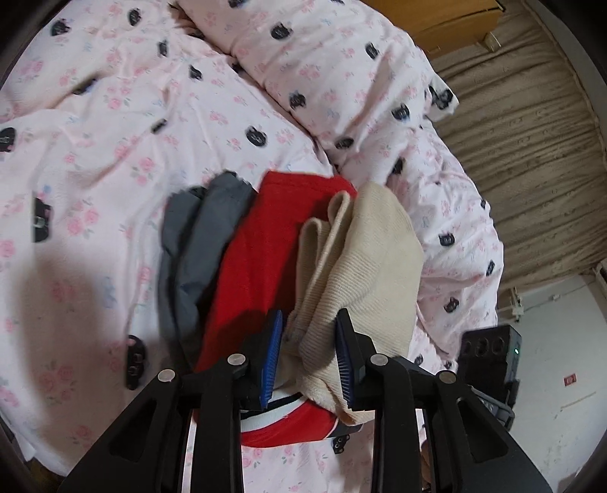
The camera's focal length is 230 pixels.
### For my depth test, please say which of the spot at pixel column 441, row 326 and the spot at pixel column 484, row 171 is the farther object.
The spot at pixel column 484, row 171

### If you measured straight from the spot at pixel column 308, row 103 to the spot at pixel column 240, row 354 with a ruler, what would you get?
About 14 inches

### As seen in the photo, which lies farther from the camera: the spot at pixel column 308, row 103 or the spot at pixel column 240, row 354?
The spot at pixel column 308, row 103

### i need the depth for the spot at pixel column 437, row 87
About 19 inches

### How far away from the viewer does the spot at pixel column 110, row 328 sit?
About 4 inches

